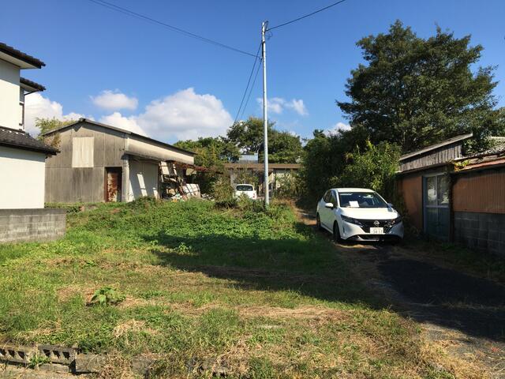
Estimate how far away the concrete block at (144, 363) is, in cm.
334.4
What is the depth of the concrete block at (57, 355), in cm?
357.8
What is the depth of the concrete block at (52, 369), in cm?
349.2
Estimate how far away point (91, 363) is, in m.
3.416
